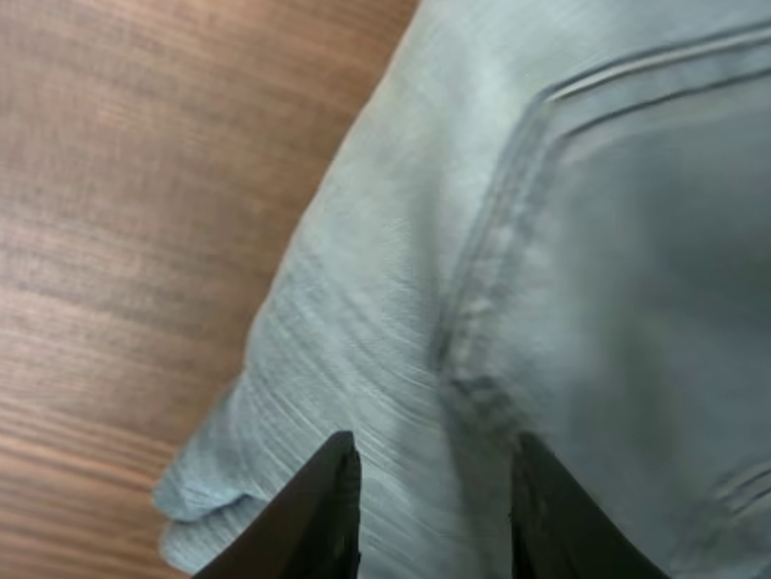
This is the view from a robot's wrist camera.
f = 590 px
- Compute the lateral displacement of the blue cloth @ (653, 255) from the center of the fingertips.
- Approximately 6.3 cm right.
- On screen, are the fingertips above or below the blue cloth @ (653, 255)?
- In the frame, the fingertips are below the blue cloth @ (653, 255).
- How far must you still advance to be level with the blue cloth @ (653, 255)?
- Still 8.5 cm.
